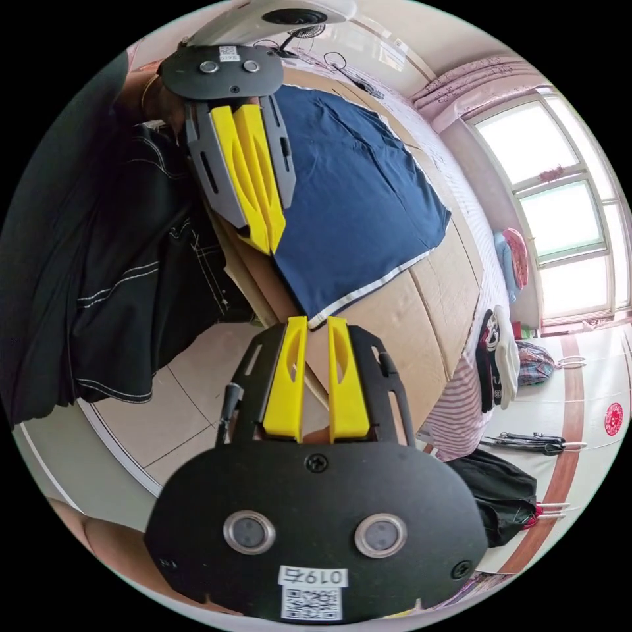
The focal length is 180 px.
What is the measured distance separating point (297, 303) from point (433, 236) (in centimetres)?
54.8

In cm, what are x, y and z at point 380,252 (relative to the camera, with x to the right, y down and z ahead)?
(13.8, -14.9, 37.2)

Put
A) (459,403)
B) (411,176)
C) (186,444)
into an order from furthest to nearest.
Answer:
(186,444), (459,403), (411,176)

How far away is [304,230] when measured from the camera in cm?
29.6

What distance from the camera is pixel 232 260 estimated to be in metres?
0.239

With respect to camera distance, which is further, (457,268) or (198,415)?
(198,415)

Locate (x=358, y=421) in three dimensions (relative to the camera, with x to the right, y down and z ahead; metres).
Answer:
(0.015, 0.037, 0.061)

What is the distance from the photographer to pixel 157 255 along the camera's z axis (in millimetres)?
212

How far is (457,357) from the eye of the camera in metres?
0.551

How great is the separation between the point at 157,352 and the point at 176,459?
1.305m

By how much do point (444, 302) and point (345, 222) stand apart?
42.9 cm

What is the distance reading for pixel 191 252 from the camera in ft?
0.826

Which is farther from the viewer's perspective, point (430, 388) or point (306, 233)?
point (430, 388)

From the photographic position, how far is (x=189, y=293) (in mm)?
272

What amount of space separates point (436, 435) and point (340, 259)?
1.393 m

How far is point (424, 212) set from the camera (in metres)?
0.521

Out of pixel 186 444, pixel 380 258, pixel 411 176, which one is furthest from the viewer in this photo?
pixel 186 444

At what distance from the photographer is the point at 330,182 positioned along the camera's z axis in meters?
0.332

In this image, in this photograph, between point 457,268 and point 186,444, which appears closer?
point 457,268

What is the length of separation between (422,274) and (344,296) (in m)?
0.310

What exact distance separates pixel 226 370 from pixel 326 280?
1.107 metres

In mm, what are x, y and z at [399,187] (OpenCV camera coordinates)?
(264, -425, 465)

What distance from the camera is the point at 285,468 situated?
0.140ft
